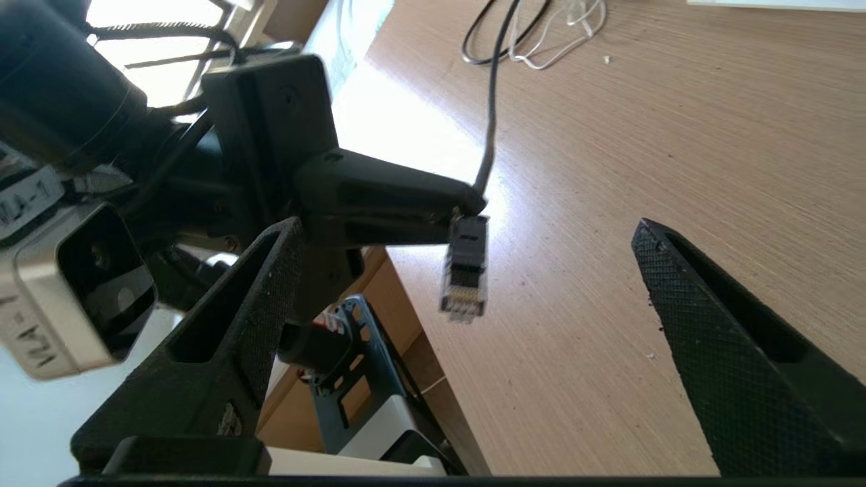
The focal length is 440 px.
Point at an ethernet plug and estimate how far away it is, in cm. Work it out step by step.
Pixel: (464, 283)
Edges: (445, 265), (485, 269)
Size in the image = √((485 − 445)² + (269 − 265)²) = 40 px
Physical size ≈ 1.1 cm
Depth = focal length × physical size / size in the image = 440 × 1.1 / 40 = 12.1 cm
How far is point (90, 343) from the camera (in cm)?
12.1
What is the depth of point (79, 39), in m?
0.17
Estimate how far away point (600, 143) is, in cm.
41.7
